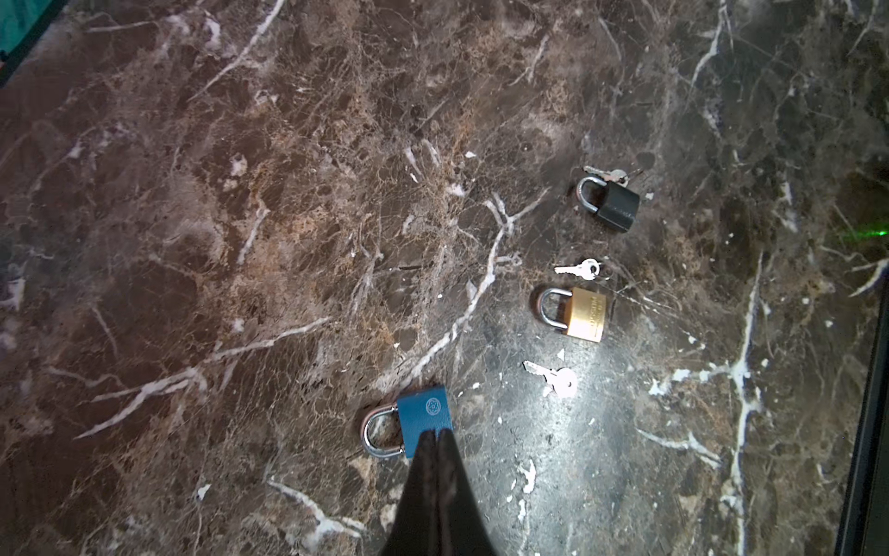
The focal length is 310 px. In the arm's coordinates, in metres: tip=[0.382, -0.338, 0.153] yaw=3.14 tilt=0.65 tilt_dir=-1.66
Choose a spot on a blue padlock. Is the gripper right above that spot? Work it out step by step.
Blue padlock: at (424, 413)
Where the gripper would land: (419, 379)
Error right in the image ≈ 0.003 m
Error up in the image ≈ -0.019 m
Image right, in the arm's axes = (cos(yaw), sin(yaw)) = (cos(3.14), sin(3.14)) = (-1.000, 0.002)
Image up, in the arm's axes = (-sin(yaw), cos(yaw)) = (-0.002, -1.000)
Move = error right * image right + error up * image up = 0.003 * (-1.000, 0.002) + (-0.019) * (-0.002, -1.000) = (-0.003, 0.019) m
Target = tip + move = (0.382, -0.338) + (-0.003, 0.019) = (0.379, -0.319) m
Length of the move = sqrt((-0.003)^2 + 0.019^2) = 0.019 m
Lined up (within 0.02 m)? 0.019 < 0.02, so yes
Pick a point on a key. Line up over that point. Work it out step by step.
Key: at (588, 269)
Where the gripper would land: (419, 379)
Error right in the image ≈ 0.135 m
Error up in the image ≈ 0.077 m
Image right, in the arm's axes = (cos(yaw), sin(yaw)) = (cos(3.14), sin(3.14)) = (-1.000, 0.002)
Image up, in the arm's axes = (-sin(yaw), cos(yaw)) = (-0.002, -1.000)
Move = error right * image right + error up * image up = 0.135 * (-1.000, 0.002) + 0.077 * (-0.002, -1.000) = (-0.135, -0.077) m
Target = tip + move = (0.382, -0.338) + (-0.135, -0.077) = (0.247, -0.415) m
Length of the move = sqrt((-0.135)^2 + (-0.077)^2) = 0.155 m
Already lined up (within 0.02 m)? 0.155 >= 0.02, so no
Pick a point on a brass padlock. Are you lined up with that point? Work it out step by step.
Brass padlock: at (585, 307)
Where the gripper would land: (419, 379)
Error right in the image ≈ 0.125 m
Error up in the image ≈ 0.048 m
Image right, in the arm's axes = (cos(yaw), sin(yaw)) = (cos(3.14), sin(3.14)) = (-1.000, 0.002)
Image up, in the arm's axes = (-sin(yaw), cos(yaw)) = (-0.002, -1.000)
Move = error right * image right + error up * image up = 0.125 * (-1.000, 0.002) + 0.048 * (-0.002, -1.000) = (-0.125, -0.048) m
Target = tip + move = (0.382, -0.338) + (-0.125, -0.048) = (0.257, -0.386) m
Length of the move = sqrt((-0.125)^2 + (-0.048)^2) = 0.134 m
Lined up (within 0.02 m)? 0.134 >= 0.02, so no
